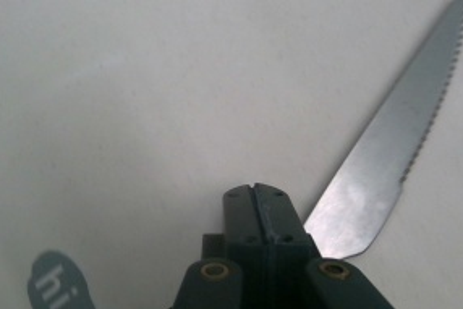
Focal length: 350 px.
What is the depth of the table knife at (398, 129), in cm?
11.7
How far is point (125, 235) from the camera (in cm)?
11.3
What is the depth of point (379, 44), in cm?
12.3
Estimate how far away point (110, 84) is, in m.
0.124
